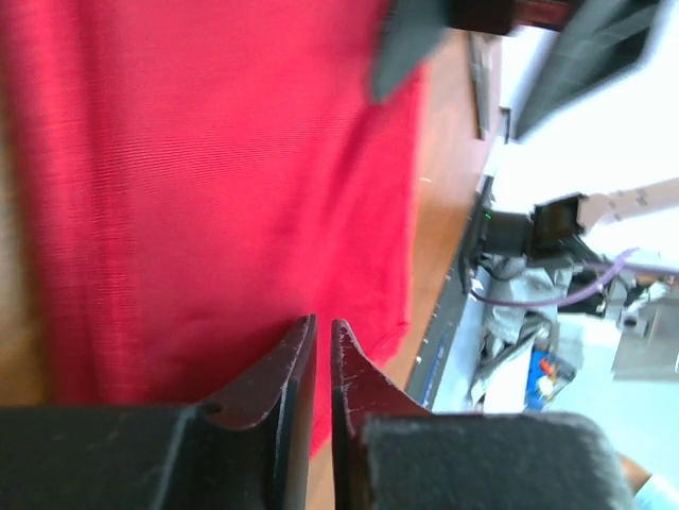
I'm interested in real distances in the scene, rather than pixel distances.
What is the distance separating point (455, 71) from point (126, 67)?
0.34 metres

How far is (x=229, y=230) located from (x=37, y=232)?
54mm

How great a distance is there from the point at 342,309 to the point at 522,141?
0.11 m

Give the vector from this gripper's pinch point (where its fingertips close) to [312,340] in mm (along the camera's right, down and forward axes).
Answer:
(-2, 0, -26)

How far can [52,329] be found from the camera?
0.08m

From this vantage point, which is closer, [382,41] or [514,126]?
[514,126]

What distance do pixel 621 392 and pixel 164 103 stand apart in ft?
11.62

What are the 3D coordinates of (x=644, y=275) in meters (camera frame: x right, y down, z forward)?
(0.630, 0.036, 0.864)

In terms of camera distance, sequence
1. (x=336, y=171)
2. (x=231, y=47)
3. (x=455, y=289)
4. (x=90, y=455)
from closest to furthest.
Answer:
(x=90, y=455), (x=231, y=47), (x=336, y=171), (x=455, y=289)

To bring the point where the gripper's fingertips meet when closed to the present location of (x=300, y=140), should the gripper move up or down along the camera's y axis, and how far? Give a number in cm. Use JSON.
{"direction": "up", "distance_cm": 6.8}

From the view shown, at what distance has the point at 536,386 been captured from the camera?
2695 millimetres

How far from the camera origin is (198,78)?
108 mm

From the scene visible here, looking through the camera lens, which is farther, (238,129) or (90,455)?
(238,129)

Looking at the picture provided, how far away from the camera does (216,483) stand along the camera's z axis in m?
0.04

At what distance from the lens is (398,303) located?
28.7cm

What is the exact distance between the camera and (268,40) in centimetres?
13.0

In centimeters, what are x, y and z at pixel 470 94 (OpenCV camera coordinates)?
(13.3, -17.5, 43.9)

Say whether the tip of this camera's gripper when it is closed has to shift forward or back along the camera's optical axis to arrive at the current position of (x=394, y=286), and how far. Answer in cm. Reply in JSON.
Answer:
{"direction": "forward", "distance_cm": 13.0}

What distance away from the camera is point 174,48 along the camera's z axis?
100 millimetres

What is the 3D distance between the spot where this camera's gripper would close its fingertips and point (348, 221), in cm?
6.9

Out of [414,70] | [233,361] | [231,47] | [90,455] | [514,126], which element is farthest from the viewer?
[414,70]

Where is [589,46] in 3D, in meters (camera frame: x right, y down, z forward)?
(0.096, -0.084, 0.162)

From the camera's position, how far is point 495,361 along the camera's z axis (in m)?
0.86

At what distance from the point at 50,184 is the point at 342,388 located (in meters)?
0.07

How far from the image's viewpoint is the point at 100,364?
0.09 metres

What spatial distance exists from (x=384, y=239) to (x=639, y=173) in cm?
72.3
